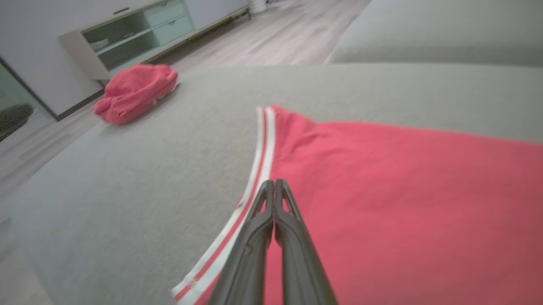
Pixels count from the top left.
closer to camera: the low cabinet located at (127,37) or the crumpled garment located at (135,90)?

Going with the crumpled garment.

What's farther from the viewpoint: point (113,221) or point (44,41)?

Point (44,41), I'd say.

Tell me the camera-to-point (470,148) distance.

5.8 inches, roughly.

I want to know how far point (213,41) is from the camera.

95.2 inches from the camera.

